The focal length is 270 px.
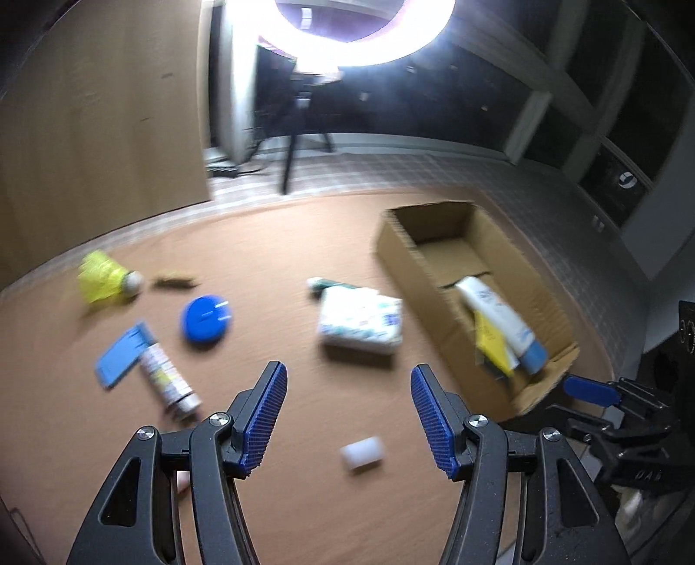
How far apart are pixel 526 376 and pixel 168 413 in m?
0.39

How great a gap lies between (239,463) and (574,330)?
1.653 ft

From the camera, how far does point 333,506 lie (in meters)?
0.17

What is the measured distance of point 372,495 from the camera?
0.597 ft

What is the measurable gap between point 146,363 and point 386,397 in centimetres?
23.6

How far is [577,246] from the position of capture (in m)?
0.54

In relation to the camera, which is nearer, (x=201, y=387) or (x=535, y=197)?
(x=201, y=387)

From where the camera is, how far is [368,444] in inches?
7.85

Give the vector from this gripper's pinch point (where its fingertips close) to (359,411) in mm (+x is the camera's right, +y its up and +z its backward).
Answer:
(10, -69, -95)

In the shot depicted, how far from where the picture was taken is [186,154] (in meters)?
0.29

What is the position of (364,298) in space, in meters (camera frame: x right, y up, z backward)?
(0.015, -0.002, -0.263)

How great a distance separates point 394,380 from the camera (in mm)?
249

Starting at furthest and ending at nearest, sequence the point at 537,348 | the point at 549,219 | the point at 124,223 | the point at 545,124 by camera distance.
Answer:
the point at 545,124, the point at 549,219, the point at 124,223, the point at 537,348

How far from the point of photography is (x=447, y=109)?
554mm

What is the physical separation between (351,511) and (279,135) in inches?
23.82

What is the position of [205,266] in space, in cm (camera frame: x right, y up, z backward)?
(-17.0, 3.5, -28.3)

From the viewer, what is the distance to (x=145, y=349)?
0.682 ft

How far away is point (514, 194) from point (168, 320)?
31.15 inches

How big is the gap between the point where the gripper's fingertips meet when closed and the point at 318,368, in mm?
120

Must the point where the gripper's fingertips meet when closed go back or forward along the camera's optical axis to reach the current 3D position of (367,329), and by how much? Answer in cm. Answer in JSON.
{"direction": "forward", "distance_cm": 11.3}

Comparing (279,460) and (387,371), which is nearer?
(279,460)

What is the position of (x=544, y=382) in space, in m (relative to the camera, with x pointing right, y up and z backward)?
(0.224, -0.098, -0.234)

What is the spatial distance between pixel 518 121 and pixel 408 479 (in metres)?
1.05

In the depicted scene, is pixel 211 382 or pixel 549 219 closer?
pixel 211 382

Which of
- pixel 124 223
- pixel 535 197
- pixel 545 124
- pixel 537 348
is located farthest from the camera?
pixel 545 124

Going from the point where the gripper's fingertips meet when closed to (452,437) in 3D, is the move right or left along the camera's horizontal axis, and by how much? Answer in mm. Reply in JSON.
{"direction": "right", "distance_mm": 32}

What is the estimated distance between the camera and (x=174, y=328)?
233mm
